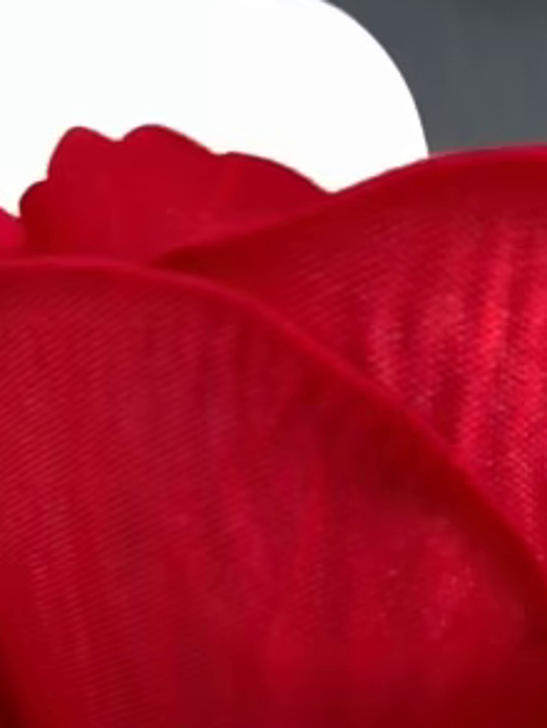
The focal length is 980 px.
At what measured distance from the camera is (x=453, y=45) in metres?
1.71

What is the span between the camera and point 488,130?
1701mm

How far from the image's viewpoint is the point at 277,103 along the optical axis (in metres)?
0.39

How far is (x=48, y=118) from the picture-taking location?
333 millimetres

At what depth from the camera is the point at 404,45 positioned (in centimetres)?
164.1

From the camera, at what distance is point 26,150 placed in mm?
325

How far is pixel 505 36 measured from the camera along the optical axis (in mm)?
1810
